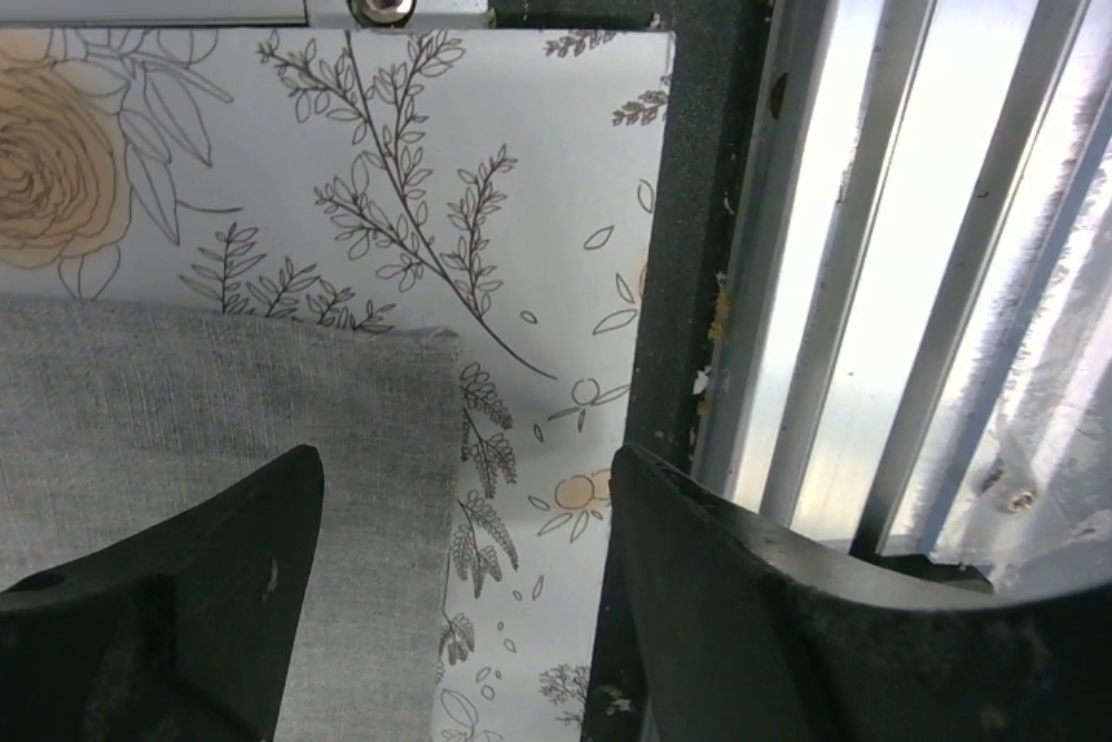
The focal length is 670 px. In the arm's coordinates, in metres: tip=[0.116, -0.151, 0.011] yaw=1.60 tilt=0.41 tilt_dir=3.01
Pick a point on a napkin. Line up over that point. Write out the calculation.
Napkin: pixel (119, 418)
Going straight down, the gripper lands at: (463, 439)
Offset right in the picture ≈ -0.077 m
Offset up in the picture ≈ 0.010 m
Picture right, in the arm's axes = (cos(yaw), sin(yaw)) = (cos(1.60), sin(1.60)) = (-0.029, 1.000)
Picture up, in the arm's axes = (-sin(yaw), cos(yaw)) = (-1.000, -0.029)
Move = offset right · picture right + offset up · picture up = -0.077 · (-0.029, 1.000) + 0.010 · (-1.000, -0.029) = (-0.008, -0.077) m
Target = tip + move = (0.116, -0.151) + (-0.008, -0.077) = (0.108, -0.228) m
Distance to move = √((-0.008)² + (-0.077)²) = 0.077 m
Lined up before the move (within 0.02 m)? 0.077 ≥ 0.02, so no
